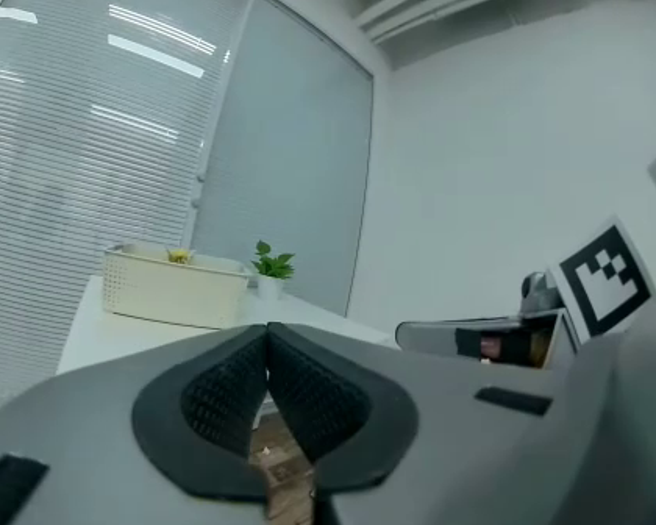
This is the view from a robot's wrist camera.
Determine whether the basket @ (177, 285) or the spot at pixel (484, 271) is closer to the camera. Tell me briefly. The basket @ (177, 285).
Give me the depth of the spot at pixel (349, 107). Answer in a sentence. The depth is 135.5 centimeters.
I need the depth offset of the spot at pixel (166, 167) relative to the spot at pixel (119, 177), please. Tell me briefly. About 11.5 centimeters further away.
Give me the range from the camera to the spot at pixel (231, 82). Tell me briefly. Maybe 79.0 centimeters.
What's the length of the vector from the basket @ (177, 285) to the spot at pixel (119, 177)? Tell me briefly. Close to 53.1 centimeters.
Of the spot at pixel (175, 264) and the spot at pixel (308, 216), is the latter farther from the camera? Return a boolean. true
